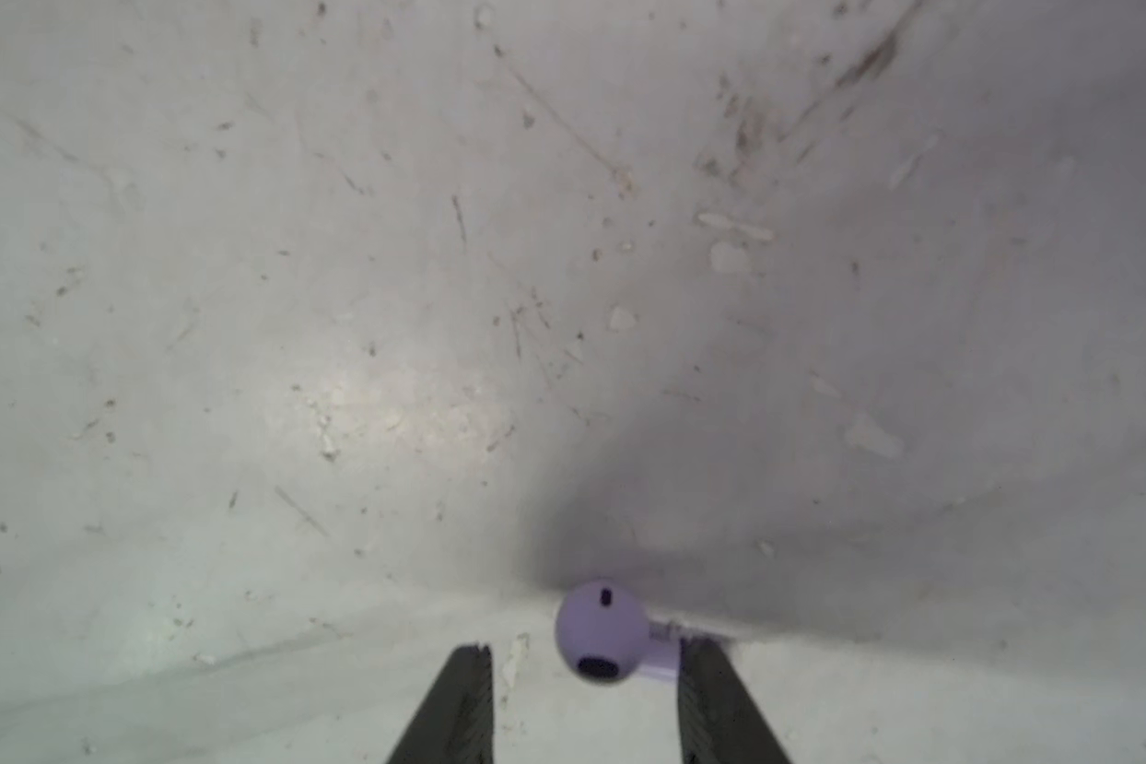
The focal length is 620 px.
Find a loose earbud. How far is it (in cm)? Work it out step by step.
Pixel: (596, 620)
Edges: (606, 684), (630, 593)
Apparent span = sqrt((630 - 606)**2 + (684 - 593)**2) = 94 px
True span ~ 1.5 cm
Distance from the camera = focal length * true span / apparent span = 620 * 1.5 / 94 = 9.9 cm
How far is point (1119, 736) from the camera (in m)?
0.108
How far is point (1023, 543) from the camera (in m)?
0.100
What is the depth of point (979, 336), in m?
0.092
